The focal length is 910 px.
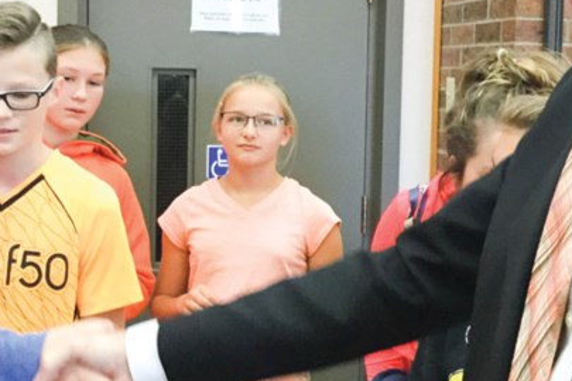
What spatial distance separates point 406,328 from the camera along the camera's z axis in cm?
133

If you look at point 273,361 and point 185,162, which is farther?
point 185,162

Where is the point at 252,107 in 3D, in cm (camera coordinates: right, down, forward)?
(-10, -24, 266)

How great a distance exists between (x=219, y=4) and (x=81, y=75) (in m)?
1.01

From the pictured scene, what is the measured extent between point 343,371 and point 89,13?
5.46 ft

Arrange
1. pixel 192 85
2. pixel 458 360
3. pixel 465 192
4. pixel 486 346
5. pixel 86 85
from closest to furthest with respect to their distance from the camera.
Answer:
pixel 486 346, pixel 465 192, pixel 458 360, pixel 86 85, pixel 192 85

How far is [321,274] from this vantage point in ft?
4.36

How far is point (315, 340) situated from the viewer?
1.28 metres

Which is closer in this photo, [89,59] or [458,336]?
[458,336]

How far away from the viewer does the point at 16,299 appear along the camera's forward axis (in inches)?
51.4

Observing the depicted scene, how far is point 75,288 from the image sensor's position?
1.40 m

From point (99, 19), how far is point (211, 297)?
4.23 ft

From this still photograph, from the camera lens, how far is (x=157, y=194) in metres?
3.47

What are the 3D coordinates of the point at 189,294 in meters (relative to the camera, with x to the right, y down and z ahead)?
(-0.27, 0.29, 2.62)

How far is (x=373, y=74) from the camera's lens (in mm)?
3609

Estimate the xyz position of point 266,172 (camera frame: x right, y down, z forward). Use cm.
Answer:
(-6, -5, 274)

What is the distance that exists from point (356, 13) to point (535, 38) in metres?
0.80

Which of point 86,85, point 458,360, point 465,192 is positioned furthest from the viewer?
point 86,85

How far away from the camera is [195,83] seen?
3460mm

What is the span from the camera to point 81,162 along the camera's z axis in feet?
7.20

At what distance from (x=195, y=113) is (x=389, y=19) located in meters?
0.84

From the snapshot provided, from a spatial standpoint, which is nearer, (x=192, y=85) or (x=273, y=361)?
(x=273, y=361)

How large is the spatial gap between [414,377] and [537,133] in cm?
64
